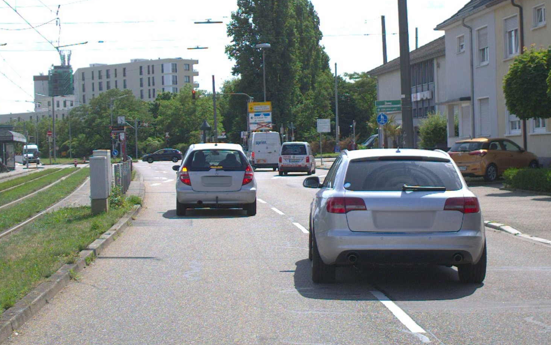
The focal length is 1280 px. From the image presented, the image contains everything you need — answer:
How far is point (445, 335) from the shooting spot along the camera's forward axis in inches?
411

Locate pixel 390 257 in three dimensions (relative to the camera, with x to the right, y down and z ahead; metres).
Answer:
(1.13, 0.83, 12.59)

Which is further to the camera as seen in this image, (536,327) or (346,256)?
(346,256)

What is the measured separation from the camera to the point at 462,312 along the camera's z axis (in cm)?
1191

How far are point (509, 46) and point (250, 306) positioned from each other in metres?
40.4

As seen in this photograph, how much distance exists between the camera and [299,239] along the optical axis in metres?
20.1

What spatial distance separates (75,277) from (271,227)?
947 centimetres

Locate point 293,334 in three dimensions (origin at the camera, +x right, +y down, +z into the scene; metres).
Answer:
(0.14, 1.32, 10.54)

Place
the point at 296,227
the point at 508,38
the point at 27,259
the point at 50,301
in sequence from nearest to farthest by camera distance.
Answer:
1. the point at 50,301
2. the point at 27,259
3. the point at 296,227
4. the point at 508,38

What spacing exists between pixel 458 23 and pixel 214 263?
44232 millimetres

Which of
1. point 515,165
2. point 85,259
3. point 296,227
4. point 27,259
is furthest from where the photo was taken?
point 515,165

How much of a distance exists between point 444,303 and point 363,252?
0.92m

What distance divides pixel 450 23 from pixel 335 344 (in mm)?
50680

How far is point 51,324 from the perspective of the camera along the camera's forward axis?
35.4 feet

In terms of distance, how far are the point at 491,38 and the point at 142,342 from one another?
45.7 metres

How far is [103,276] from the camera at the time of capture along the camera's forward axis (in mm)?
14664

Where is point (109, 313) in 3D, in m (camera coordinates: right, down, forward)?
(-1.51, 1.28, 11.67)

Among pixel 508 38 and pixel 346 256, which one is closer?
pixel 346 256

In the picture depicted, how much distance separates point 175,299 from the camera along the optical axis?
12683 mm

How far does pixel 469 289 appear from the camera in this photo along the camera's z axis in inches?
534

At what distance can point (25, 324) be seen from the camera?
408 inches

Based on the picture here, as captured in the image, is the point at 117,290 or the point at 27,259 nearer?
the point at 117,290

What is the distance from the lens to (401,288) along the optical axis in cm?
1360
